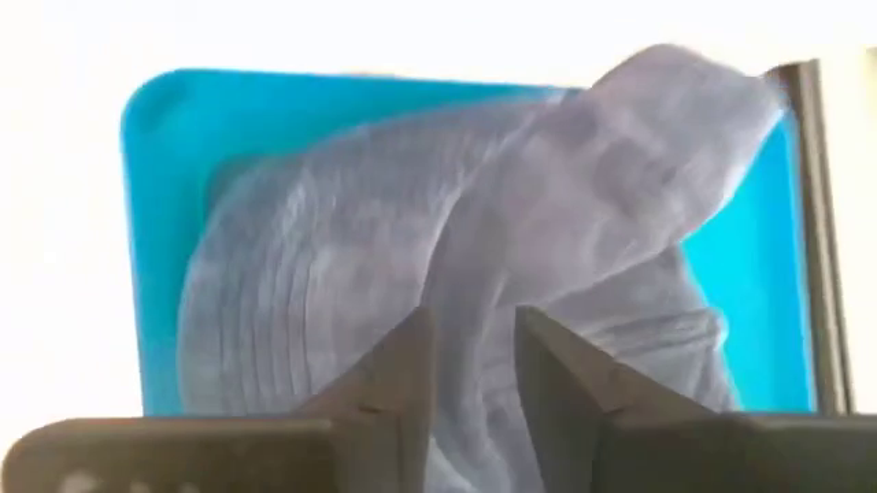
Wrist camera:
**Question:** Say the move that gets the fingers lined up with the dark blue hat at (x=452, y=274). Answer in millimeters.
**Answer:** Left 6 mm and up 1 mm.

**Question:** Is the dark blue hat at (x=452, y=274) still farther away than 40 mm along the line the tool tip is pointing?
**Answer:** Nope.

